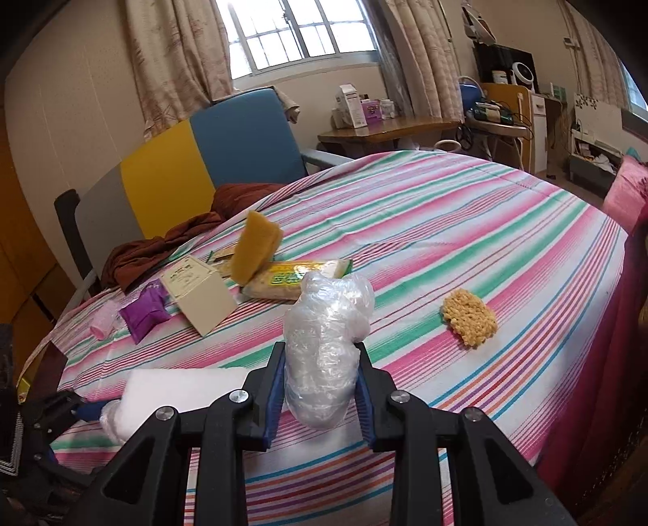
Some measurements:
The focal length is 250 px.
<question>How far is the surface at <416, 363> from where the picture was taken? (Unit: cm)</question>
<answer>roughly 14.7cm</answer>
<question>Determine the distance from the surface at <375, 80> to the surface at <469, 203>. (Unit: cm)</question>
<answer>roughly 135.4cm</answer>
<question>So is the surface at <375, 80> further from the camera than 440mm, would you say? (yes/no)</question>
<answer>yes</answer>
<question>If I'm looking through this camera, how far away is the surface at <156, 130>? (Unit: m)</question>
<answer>roughly 0.863m</answer>
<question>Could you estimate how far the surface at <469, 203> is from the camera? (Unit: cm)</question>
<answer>roughly 28.9cm</answer>
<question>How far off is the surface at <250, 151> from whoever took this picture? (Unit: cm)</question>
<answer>roughly 87.3cm</answer>
